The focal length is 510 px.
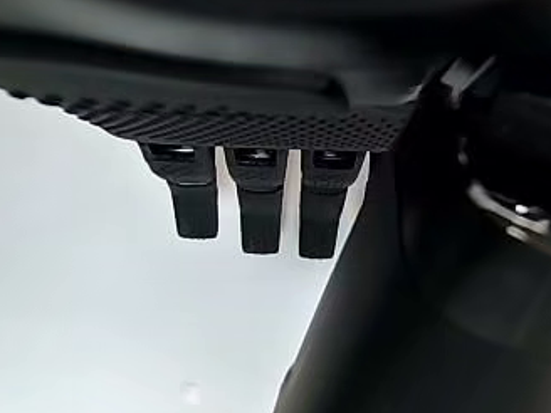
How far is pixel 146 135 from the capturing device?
0.09 meters

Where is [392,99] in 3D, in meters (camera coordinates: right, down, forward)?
(0.015, -0.013, 0.065)

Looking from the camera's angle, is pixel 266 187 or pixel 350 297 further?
pixel 266 187

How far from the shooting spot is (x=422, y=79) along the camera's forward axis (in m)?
0.06

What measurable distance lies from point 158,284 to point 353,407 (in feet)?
0.51

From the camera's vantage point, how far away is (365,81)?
6.1cm

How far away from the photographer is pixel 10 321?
236 millimetres

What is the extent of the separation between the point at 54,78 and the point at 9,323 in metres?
0.20

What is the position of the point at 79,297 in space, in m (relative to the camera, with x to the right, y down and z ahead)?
(-0.084, 0.040, 0.226)

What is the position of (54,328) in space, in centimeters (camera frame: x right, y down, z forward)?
(-9.8, 5.5, 23.3)

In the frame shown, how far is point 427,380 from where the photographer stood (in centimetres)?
6.5

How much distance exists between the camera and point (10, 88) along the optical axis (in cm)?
7.1

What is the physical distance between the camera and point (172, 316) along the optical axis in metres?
0.22

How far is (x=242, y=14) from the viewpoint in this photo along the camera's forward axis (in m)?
0.06

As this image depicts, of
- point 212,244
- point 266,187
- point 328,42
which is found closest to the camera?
point 328,42

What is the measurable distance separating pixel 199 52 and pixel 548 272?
47mm

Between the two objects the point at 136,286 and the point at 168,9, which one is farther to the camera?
the point at 136,286

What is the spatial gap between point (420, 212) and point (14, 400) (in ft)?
0.83

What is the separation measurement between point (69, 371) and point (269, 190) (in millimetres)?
151

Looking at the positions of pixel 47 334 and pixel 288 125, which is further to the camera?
pixel 47 334

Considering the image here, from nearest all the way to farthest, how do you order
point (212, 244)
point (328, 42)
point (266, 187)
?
point (328, 42)
point (266, 187)
point (212, 244)

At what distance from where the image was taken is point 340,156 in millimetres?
128
